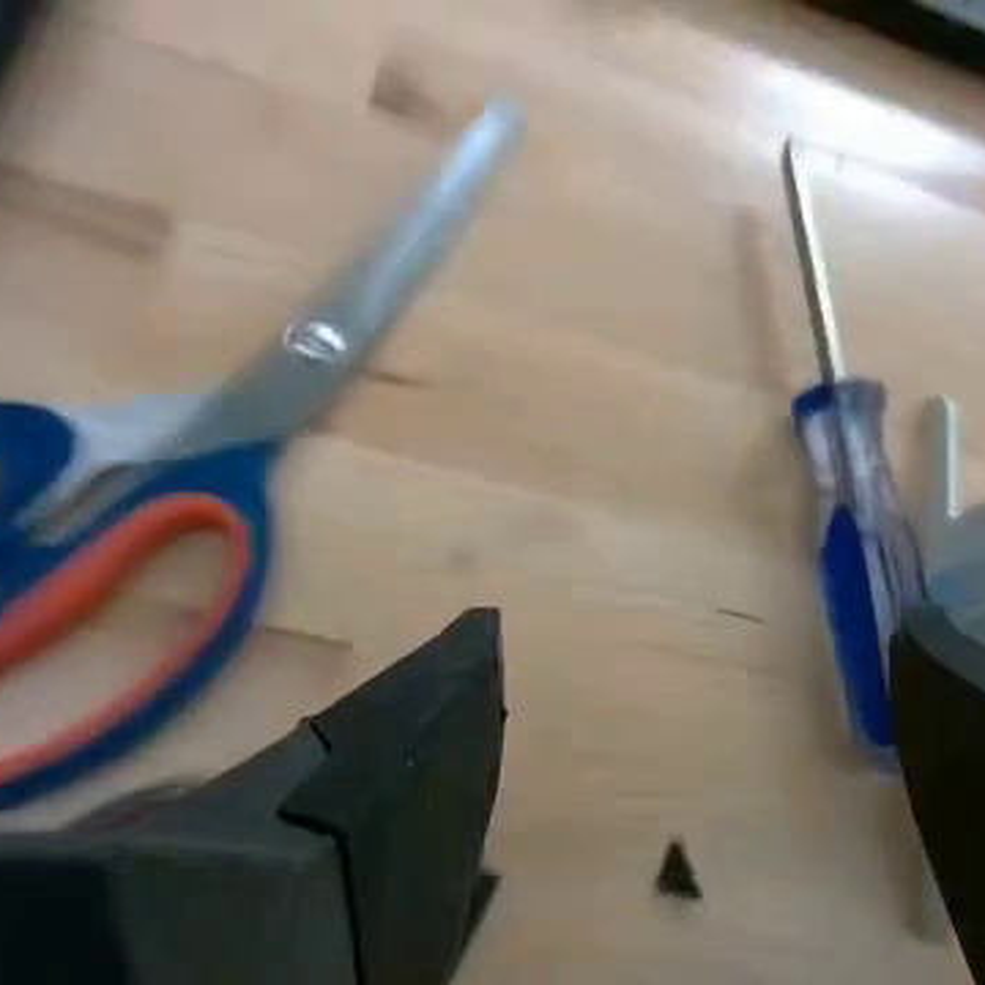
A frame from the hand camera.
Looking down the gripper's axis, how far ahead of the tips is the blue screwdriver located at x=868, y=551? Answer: 105 millimetres
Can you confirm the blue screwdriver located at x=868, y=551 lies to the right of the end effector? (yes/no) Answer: yes
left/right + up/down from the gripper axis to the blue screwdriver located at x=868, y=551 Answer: right 50 millimetres, down 31 millimetres
